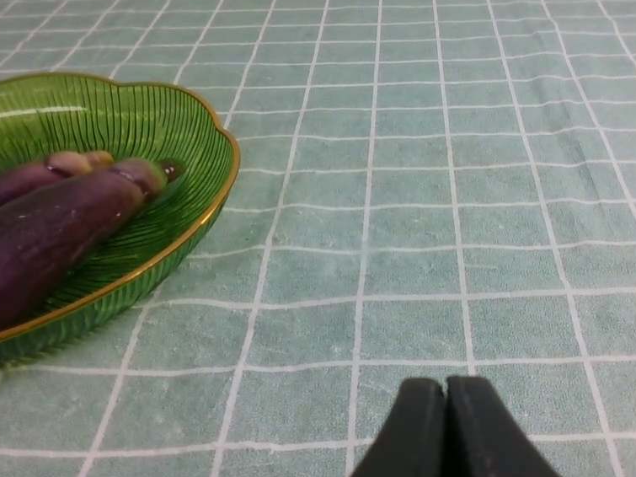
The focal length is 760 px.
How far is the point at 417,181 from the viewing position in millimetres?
438

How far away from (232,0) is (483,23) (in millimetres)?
236

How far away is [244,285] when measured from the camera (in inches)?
14.83

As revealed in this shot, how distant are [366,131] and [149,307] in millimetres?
194

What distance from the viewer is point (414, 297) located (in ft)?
1.166

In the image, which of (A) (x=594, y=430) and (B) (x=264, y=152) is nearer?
(A) (x=594, y=430)

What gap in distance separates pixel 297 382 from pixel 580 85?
326 mm

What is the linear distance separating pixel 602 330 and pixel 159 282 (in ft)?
0.655

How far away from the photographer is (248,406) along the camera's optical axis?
1.028 ft

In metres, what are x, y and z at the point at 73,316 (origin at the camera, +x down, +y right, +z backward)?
(0.031, -0.096, -0.322)

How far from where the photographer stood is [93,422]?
1.045ft

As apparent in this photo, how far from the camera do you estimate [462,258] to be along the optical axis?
0.376 meters

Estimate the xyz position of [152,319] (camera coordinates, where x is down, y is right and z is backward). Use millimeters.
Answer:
(37, -74, -361)

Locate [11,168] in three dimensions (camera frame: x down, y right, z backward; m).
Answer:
(-0.036, -0.156, -0.420)

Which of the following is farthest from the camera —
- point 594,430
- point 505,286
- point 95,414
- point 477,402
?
point 505,286

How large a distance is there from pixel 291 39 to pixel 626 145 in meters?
0.297

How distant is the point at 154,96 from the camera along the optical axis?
476 millimetres

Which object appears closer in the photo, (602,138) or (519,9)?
(602,138)

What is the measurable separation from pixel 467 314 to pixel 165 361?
0.134 m

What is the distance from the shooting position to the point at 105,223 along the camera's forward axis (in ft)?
1.281

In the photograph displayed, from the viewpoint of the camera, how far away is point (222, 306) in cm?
36.6

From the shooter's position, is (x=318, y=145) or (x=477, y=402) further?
(x=318, y=145)

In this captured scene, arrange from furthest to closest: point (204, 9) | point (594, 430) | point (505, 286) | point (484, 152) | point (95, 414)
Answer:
point (204, 9)
point (484, 152)
point (505, 286)
point (95, 414)
point (594, 430)
